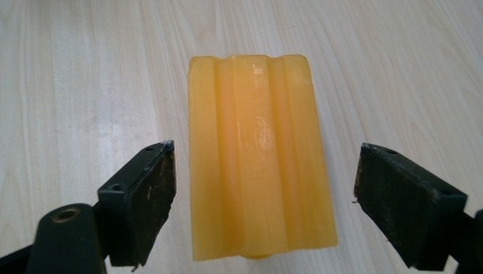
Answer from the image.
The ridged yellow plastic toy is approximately 70 millimeters in width.
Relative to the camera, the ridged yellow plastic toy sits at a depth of 129 millimeters.
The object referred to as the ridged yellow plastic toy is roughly 108 millimeters long.
